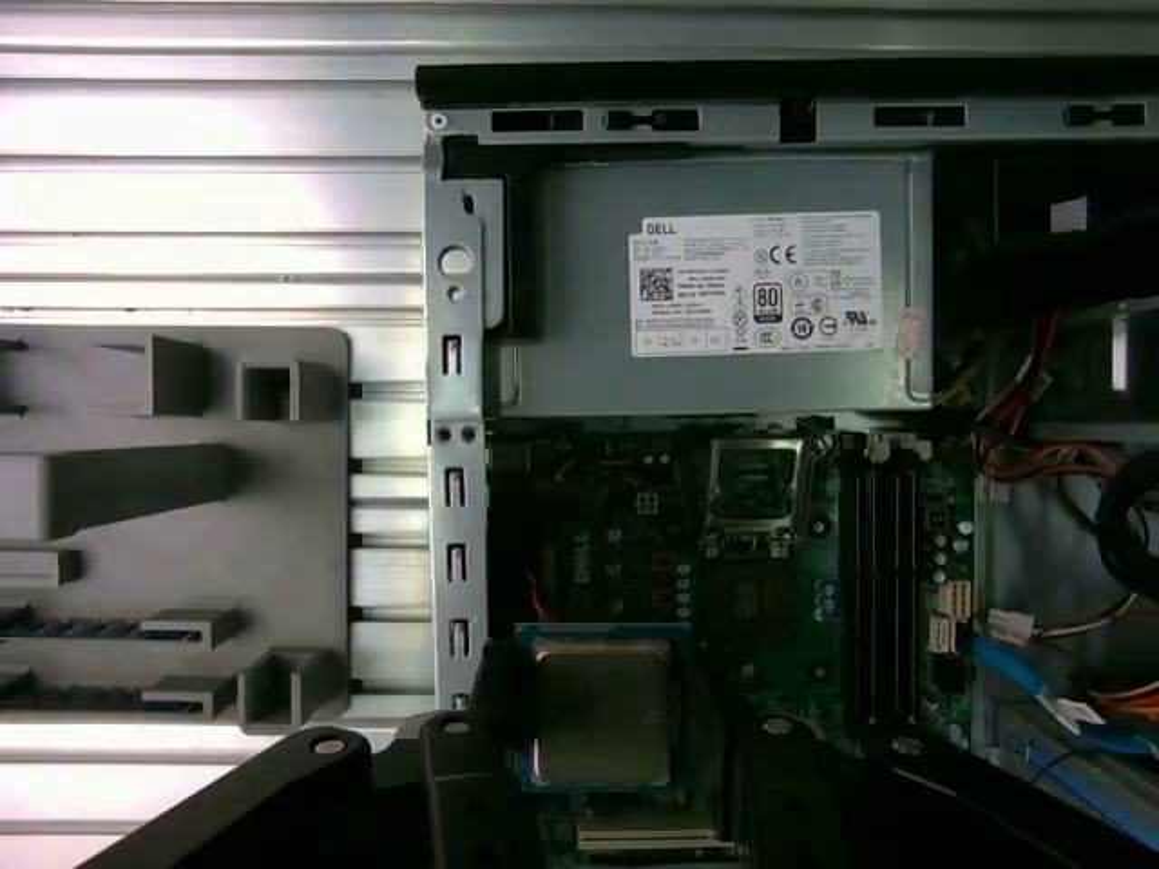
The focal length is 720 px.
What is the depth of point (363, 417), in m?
0.379
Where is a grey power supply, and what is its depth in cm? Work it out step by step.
Location: (723, 270)
Opposite edges: (550, 287), (930, 280)
Span in pixels = sqrt((930 - 550)^2 + (287 - 280)^2) = 380 px
Real span: about 11.8 cm
Distance = focal length * real span / span in pixels = 720 * 11.8 / 380 = 22.4 cm
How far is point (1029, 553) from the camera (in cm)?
38.4
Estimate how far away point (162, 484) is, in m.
0.311
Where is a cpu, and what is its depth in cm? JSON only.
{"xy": [598, 708], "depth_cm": 15.3}
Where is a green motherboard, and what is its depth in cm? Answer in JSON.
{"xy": [623, 545], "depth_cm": 36.6}
